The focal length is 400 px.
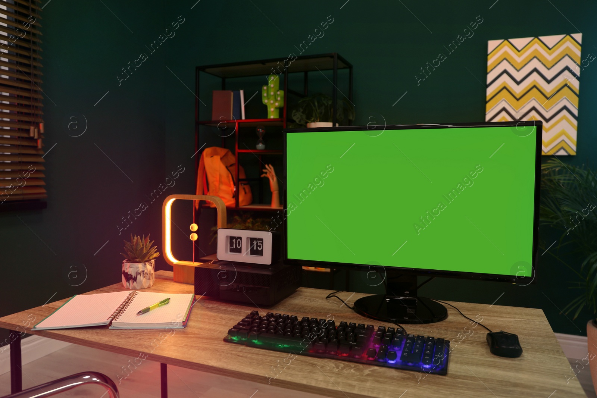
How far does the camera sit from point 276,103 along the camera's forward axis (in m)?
2.91

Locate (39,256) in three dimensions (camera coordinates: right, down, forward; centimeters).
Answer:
(-156, 35, 242)

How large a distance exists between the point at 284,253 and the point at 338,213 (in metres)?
0.21

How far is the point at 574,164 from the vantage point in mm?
2553

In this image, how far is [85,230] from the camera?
2.73 metres

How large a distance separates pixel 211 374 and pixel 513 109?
8.21ft

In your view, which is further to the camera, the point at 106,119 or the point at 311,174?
the point at 106,119

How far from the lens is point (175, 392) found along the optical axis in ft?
6.68

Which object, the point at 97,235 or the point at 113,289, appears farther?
the point at 97,235

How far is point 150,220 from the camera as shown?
135 inches

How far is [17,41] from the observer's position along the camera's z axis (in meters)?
2.25

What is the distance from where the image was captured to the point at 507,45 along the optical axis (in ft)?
8.68

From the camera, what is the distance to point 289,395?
6.76 ft

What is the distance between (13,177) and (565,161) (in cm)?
329

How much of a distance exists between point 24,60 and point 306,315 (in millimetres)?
2243

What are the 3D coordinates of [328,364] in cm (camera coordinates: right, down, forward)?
(6, 33, 81)

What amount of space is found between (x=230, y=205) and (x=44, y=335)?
2.07 m

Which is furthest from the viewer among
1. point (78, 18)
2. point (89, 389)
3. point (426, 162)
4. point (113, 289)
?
point (78, 18)

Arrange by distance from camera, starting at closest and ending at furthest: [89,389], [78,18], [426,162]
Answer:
[426,162] < [89,389] < [78,18]

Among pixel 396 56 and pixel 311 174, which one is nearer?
pixel 311 174

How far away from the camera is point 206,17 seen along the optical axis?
3.47 metres

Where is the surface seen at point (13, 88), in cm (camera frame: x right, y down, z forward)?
(-159, -62, 226)

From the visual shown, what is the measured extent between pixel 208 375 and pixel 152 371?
1.06ft
